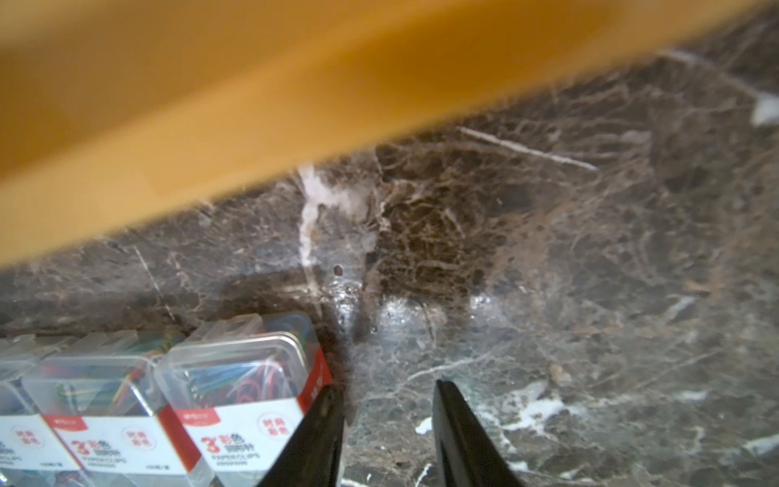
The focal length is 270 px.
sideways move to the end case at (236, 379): 5.2 cm left.
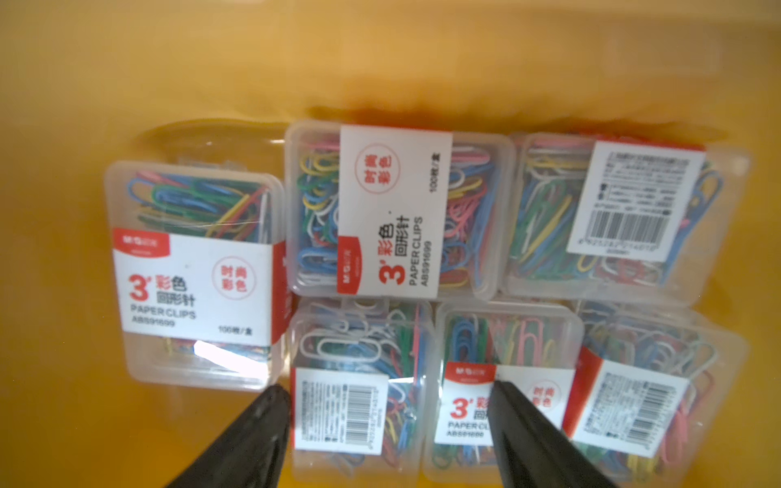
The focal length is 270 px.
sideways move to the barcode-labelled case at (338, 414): 1.8 cm left.
